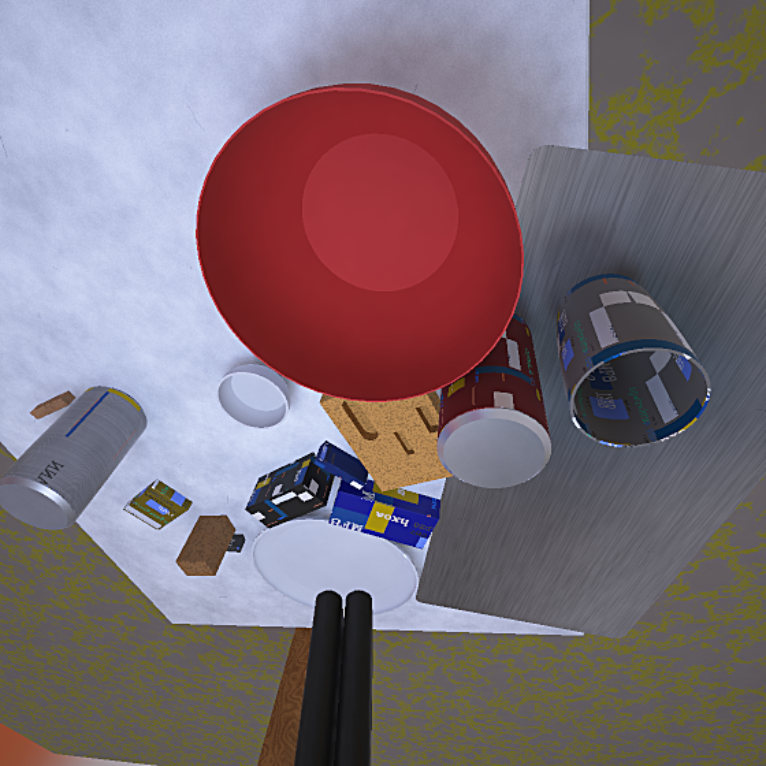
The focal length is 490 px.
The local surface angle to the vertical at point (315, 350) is 12 deg.
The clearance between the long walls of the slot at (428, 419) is 1.0 cm.
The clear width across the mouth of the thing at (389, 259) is 17.2 cm.
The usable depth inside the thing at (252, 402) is 1.8 cm.
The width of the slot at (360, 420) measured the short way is 1.6 cm.
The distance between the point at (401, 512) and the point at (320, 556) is 16.9 cm.
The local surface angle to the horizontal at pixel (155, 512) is 0 deg.
